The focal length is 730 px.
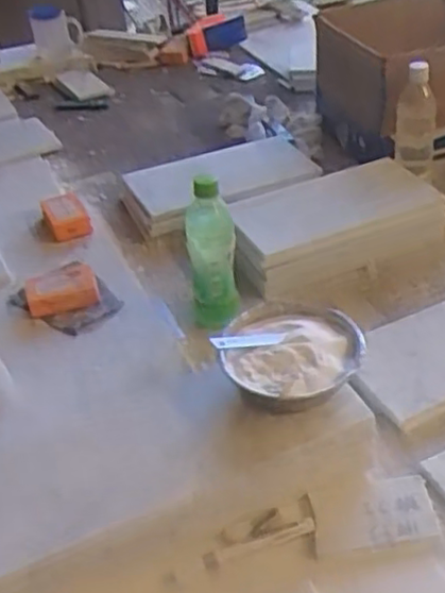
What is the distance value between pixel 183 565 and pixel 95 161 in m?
0.979

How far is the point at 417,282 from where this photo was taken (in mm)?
1050

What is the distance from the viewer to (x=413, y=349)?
0.888m

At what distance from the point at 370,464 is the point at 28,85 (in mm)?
1351

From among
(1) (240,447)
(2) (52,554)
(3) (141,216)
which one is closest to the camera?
(2) (52,554)

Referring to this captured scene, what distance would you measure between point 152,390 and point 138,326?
209 millimetres

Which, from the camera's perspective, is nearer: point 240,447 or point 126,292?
point 240,447

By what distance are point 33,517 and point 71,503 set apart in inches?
1.42

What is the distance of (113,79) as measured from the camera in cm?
182.1

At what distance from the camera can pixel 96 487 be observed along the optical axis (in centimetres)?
71.5

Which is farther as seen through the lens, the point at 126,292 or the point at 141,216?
the point at 141,216

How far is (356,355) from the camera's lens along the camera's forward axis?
748 mm

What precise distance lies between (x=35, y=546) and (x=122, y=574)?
0.082 m

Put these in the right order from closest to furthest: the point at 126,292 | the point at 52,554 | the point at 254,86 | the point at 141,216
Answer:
the point at 52,554 → the point at 126,292 → the point at 141,216 → the point at 254,86

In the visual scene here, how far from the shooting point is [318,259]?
1.043m

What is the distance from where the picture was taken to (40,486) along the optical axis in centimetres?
73.1

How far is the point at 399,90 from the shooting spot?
3.751 feet

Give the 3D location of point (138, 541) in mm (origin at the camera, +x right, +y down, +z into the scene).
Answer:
(-77, 224, 663)

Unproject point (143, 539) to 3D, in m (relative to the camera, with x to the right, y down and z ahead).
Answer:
(-0.072, 0.222, 0.664)

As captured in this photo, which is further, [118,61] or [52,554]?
[118,61]

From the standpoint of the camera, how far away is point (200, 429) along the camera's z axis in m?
0.747

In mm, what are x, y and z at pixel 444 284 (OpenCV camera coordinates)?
(324, -18, 1051)

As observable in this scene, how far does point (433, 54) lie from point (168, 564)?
90.1 cm
